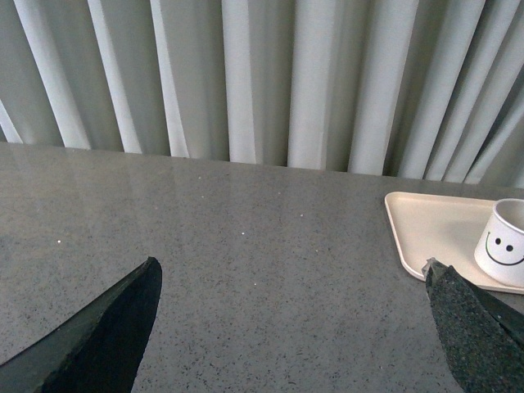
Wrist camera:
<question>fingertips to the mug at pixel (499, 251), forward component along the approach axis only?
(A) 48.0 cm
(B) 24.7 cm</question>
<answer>(B) 24.7 cm</answer>
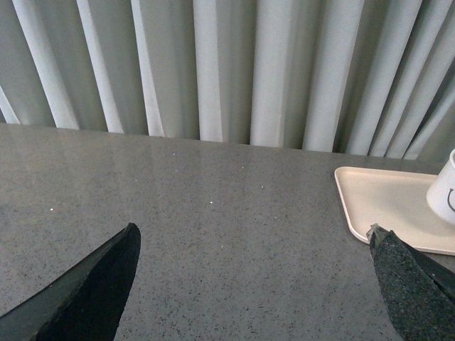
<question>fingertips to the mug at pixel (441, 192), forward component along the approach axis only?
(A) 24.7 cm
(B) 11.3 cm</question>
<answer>(A) 24.7 cm</answer>
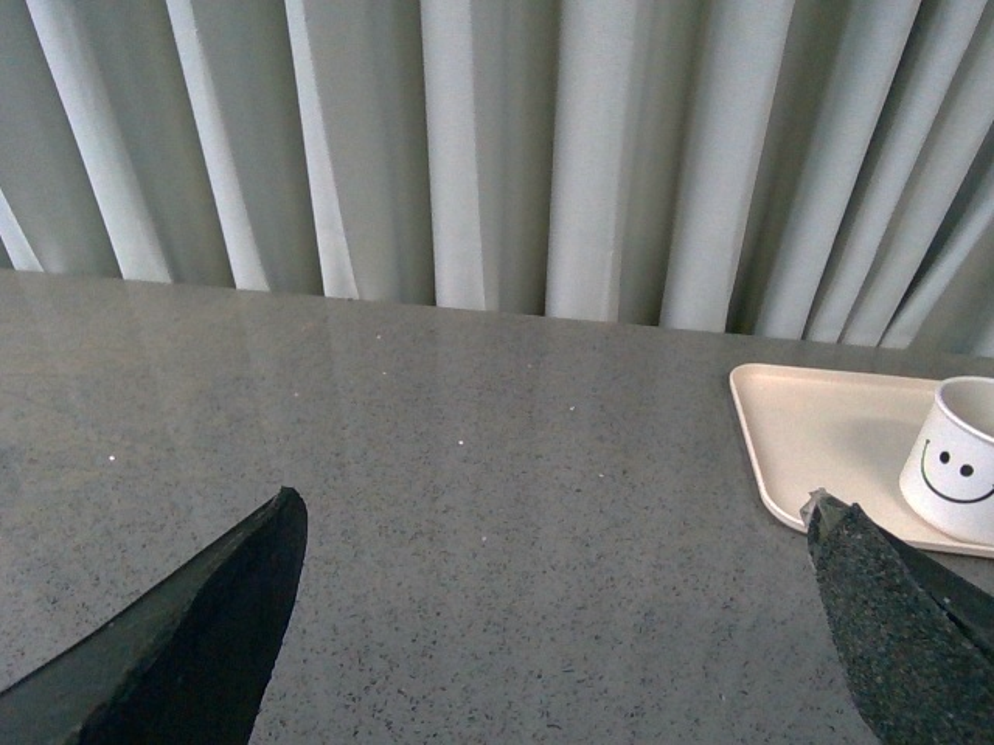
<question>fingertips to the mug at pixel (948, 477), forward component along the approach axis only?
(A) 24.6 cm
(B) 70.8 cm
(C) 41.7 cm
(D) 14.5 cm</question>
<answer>(A) 24.6 cm</answer>
